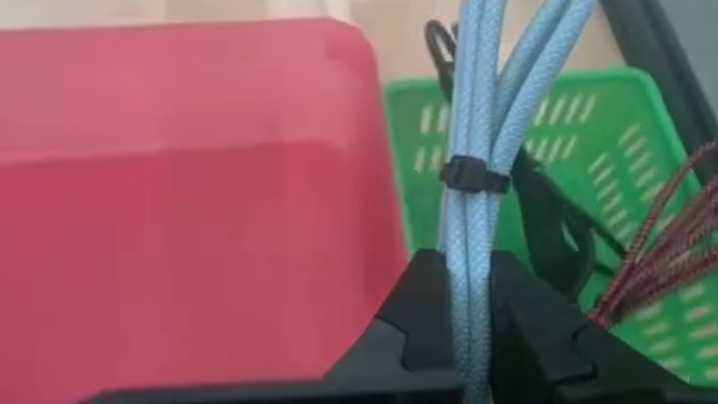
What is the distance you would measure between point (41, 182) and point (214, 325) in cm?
9.9

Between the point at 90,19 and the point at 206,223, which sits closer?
the point at 206,223

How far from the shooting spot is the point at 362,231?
0.24 m

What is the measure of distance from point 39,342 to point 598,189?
0.772ft

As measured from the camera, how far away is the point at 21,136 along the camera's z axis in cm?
23.8

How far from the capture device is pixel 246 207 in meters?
0.24

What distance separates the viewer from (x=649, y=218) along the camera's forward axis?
7.32 inches

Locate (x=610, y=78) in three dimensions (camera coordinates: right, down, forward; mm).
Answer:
(102, -50, 212)

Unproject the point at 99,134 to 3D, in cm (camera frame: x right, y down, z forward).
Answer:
(-10.9, -2.8, 24.4)

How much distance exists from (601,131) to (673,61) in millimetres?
85

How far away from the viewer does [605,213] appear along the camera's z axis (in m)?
0.23

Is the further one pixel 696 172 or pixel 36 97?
pixel 36 97

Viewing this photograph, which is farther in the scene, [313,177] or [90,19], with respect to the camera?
[90,19]

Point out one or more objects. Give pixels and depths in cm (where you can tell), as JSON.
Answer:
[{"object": "red bin", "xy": [129, 221], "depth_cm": 23.9}, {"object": "bundled light-blue cable", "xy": [511, 84]}, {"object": "green bin", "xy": [674, 297], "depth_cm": 20.0}]

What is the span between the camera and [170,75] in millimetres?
220

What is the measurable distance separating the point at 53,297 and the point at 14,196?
50mm

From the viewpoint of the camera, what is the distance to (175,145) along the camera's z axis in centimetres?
25.4

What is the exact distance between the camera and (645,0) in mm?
284
